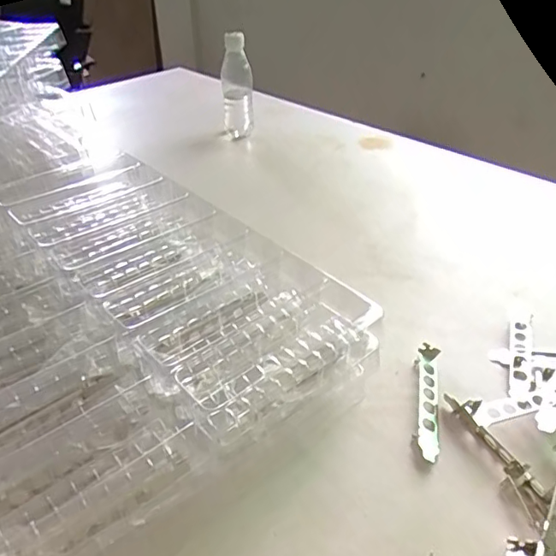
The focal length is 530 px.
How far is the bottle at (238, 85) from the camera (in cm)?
94.0
